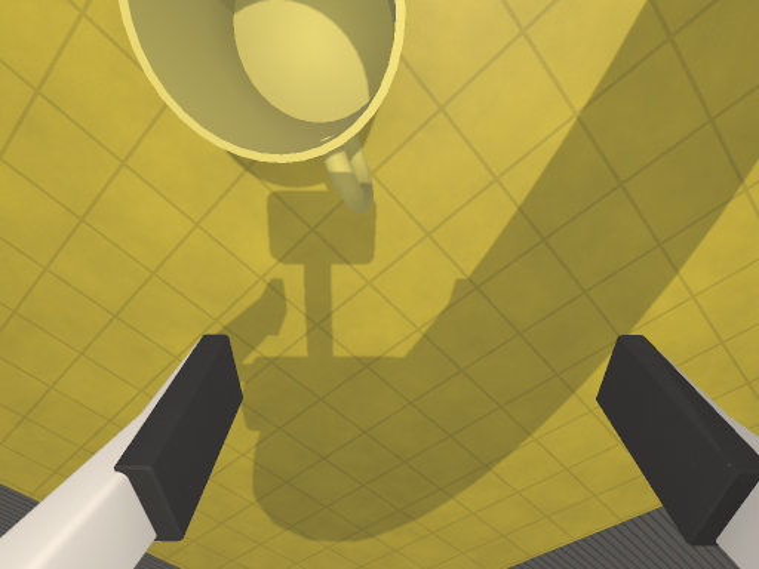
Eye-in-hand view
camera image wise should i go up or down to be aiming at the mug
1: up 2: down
1
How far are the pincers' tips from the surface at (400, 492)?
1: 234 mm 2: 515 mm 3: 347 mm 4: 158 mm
3
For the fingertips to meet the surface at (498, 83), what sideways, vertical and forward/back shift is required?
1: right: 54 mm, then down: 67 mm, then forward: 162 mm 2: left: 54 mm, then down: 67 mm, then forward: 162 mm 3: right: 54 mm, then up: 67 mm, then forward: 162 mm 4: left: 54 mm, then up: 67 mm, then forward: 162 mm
3
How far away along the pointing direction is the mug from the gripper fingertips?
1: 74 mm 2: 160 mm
2
